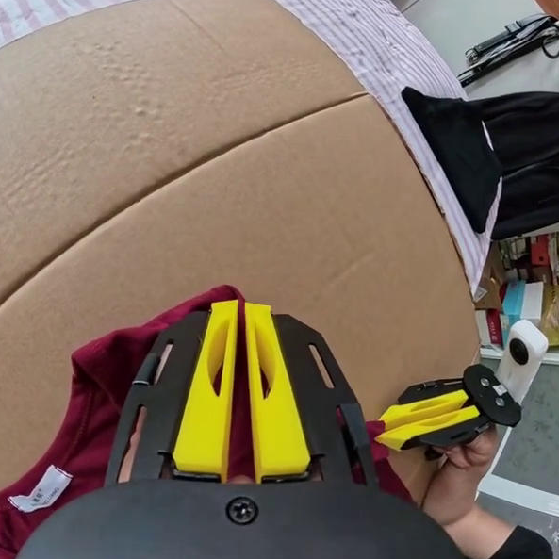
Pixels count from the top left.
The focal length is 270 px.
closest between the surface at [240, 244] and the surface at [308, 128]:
The surface at [240, 244].
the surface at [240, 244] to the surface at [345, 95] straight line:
0.429 m.
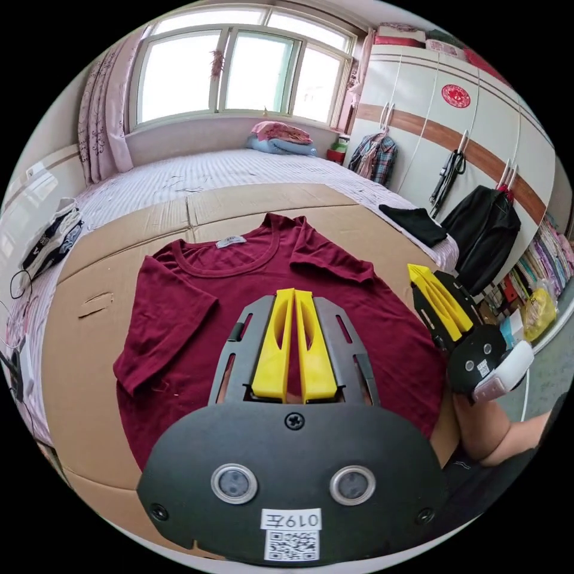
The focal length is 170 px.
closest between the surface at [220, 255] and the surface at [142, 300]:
The surface at [142, 300].
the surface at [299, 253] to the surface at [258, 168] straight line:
1.402 m.
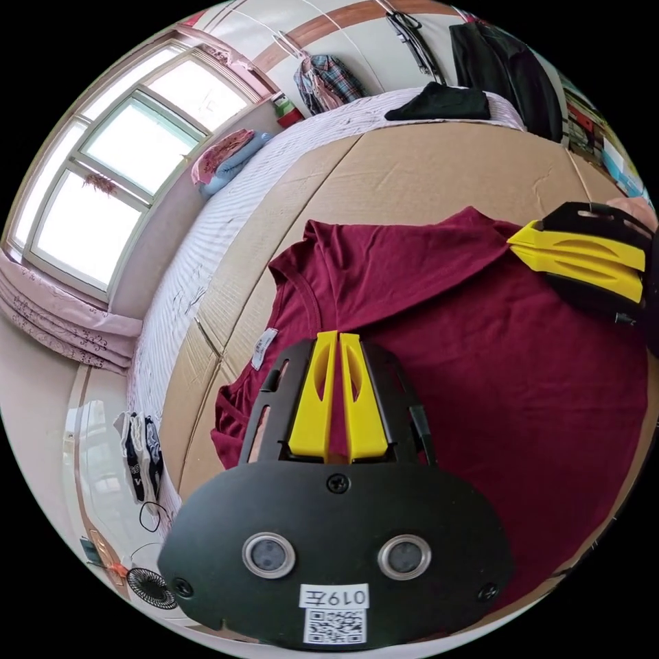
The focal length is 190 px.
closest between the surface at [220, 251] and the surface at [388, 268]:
The surface at [388, 268].
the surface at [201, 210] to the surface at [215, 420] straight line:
2.968 m.
